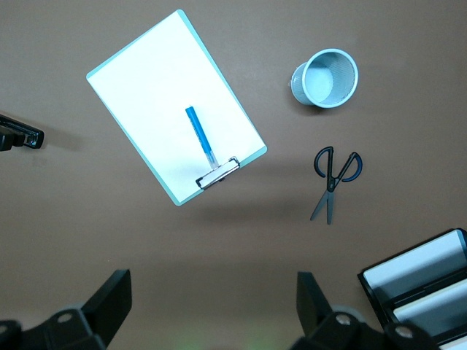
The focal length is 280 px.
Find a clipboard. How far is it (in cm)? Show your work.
Pixel: (176, 101)
Edge pixels: (132, 42), (224, 179)
Apparent span = √((224 - 132)² + (179 - 42)²) = 165 px
Actual span ≈ 31.2 cm
Distance from the camera = focal length · actual span / apparent span = 280 · 31.2 / 165 = 52.9 cm
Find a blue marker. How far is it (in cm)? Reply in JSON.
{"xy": [201, 136], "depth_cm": 54.4}
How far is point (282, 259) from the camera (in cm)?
61.7
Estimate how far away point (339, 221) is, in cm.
59.9
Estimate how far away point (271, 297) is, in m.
0.637
